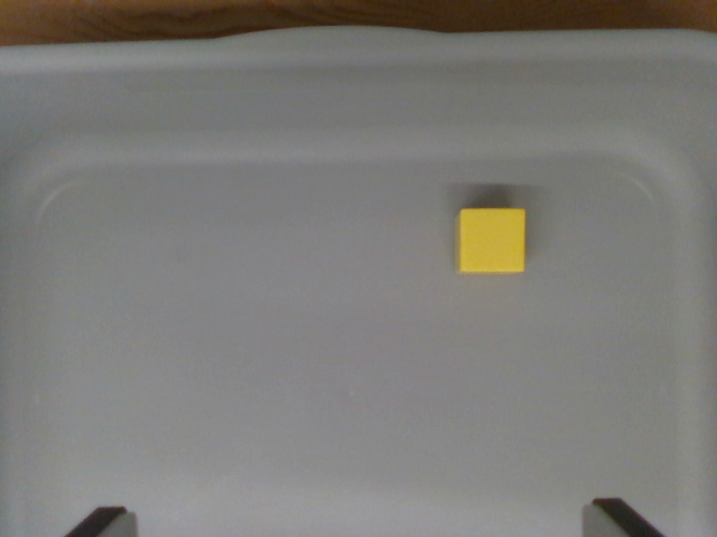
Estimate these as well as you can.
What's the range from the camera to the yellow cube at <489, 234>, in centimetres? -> 47.3cm
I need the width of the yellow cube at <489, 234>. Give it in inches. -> 1.8in
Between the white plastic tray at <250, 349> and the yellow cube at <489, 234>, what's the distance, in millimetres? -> 197mm
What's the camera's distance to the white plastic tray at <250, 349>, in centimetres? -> 51.7cm
